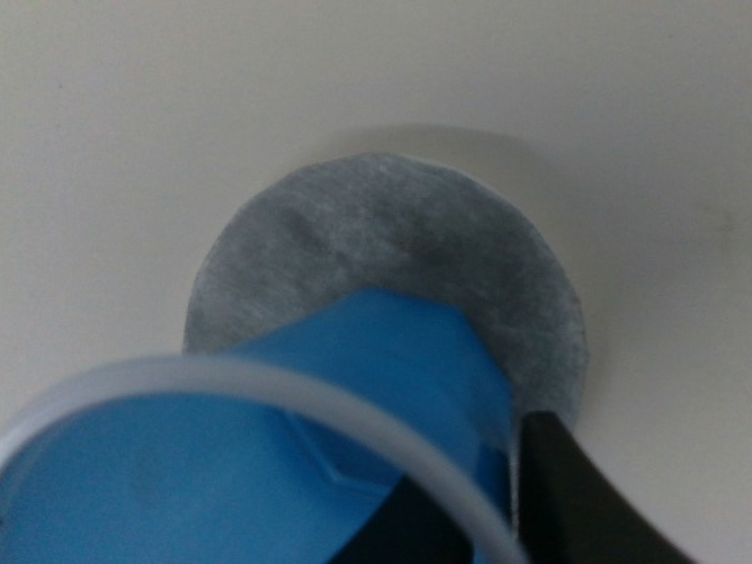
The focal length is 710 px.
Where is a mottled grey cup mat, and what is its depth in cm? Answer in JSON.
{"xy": [426, 235], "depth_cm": 15.8}
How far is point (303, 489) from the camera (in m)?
0.156
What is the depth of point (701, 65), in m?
0.150
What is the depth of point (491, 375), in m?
0.157
